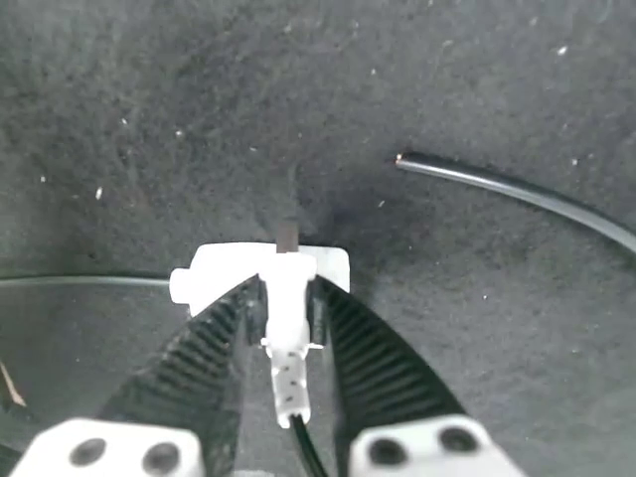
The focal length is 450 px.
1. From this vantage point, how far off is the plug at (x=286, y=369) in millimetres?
125
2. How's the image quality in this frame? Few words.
Soft and slightly blurry, whites blown out
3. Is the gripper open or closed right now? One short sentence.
It's closed, with the fingertips pinched around a white part.
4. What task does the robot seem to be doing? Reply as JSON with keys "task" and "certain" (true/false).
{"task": "plugging a held white connector into another white connector", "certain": false}
